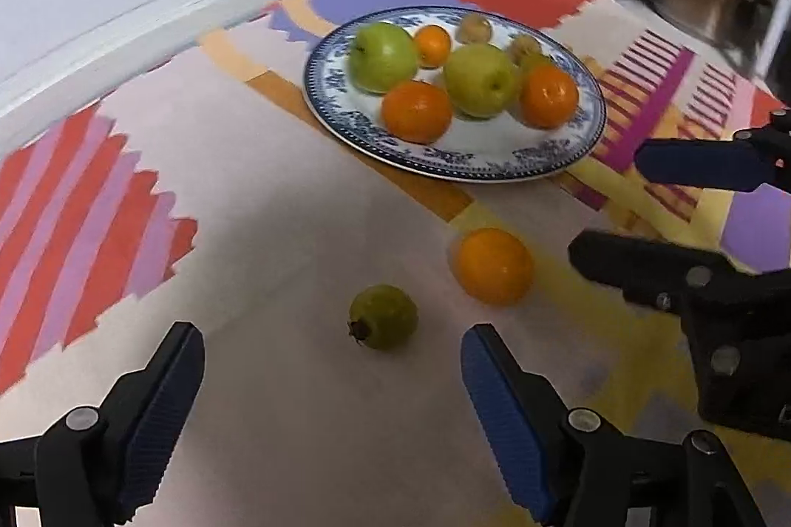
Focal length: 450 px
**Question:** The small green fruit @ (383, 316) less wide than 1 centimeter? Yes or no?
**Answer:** No

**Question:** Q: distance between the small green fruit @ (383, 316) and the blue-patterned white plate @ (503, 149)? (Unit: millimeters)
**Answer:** Roughly 141 millimeters in a straight line.

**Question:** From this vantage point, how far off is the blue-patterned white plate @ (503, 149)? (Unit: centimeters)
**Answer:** Around 26.0 centimeters.

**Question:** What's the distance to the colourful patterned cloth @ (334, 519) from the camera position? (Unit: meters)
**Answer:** About 0.147 meters.

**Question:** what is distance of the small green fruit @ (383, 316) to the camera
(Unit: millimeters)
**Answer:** Roughly 180 millimeters from the viewpoint.

